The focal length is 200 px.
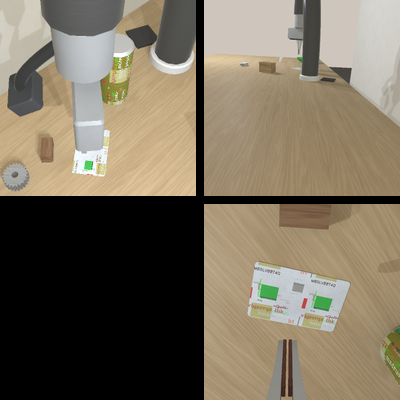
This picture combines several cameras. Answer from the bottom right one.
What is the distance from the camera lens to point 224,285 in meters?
0.172

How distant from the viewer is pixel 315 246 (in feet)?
0.534

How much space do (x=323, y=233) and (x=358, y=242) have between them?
0.099 ft

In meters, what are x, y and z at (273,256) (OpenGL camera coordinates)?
(-0.024, 0.039, -0.164)

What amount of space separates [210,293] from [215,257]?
0.109ft

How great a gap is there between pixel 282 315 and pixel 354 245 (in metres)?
0.090

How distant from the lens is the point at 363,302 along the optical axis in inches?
7.36

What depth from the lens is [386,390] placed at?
0.780 ft

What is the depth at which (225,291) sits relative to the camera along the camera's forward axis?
0.572ft

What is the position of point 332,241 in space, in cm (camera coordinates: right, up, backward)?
(2.5, 5.0, -16.2)

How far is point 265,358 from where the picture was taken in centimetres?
20.8

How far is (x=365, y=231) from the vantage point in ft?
0.526

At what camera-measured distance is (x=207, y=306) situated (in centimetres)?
17.9

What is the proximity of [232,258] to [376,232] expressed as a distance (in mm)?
121

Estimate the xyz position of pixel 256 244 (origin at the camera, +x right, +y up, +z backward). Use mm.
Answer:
(-37, 47, -159)

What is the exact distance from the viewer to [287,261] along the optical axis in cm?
16.7
